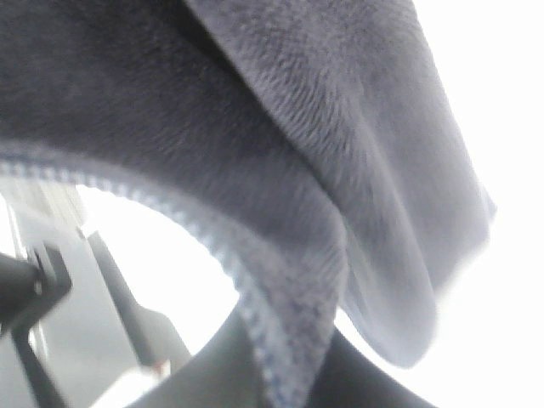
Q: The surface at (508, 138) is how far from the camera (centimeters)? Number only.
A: 36.9
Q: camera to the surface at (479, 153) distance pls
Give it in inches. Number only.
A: 14.7
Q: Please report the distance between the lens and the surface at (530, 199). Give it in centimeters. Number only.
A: 34.2
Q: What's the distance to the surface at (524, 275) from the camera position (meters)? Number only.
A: 0.322
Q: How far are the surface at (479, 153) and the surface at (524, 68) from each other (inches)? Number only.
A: 3.6
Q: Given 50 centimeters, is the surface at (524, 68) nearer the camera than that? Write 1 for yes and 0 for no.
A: 1
